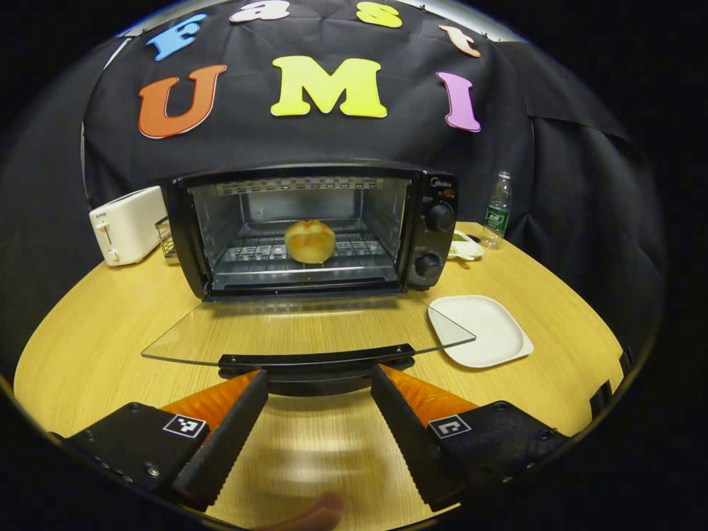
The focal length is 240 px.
The z-distance from the camera to the surface at (199, 272) is 23.5 cm.
The z-distance from the camera to the surface at (229, 169) is 19.9 cm.
The z-distance from the camera to the surface at (497, 212) is 44.1 cm.
The z-distance from the camera to the surface at (167, 323) is 22.7 cm.
